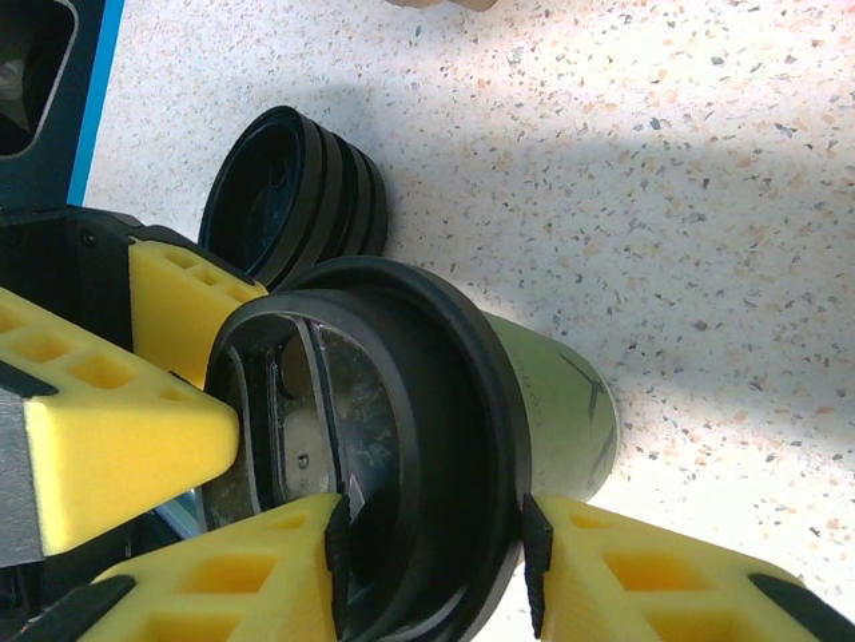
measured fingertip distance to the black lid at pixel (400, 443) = 0.017 meters
